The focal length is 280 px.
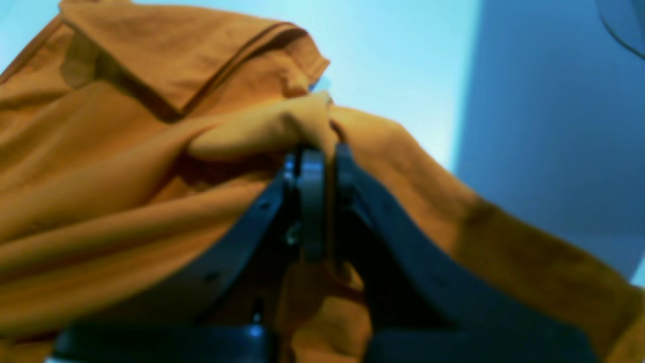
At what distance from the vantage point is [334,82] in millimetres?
217

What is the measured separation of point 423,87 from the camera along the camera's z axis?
21.9 cm

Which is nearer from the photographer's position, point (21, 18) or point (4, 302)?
point (4, 302)

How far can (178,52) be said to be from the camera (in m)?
0.173

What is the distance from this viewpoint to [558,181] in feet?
0.667

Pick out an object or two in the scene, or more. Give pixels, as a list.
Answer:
- t-shirt [126,201]

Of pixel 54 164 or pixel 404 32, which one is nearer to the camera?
pixel 54 164

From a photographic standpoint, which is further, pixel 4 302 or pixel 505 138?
pixel 505 138

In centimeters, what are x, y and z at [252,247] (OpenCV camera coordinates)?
(-1.7, 1.6, 6.6)

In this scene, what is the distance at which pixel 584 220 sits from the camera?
196mm

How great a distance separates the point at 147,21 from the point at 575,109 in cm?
32.1

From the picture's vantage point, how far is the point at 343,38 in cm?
22.9

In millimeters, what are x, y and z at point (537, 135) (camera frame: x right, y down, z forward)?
(166, -36, 212)

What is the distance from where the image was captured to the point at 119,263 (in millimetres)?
151

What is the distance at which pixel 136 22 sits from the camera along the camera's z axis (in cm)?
17.2

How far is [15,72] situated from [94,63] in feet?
0.189

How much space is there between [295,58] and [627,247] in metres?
0.268

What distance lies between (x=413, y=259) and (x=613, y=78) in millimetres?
302
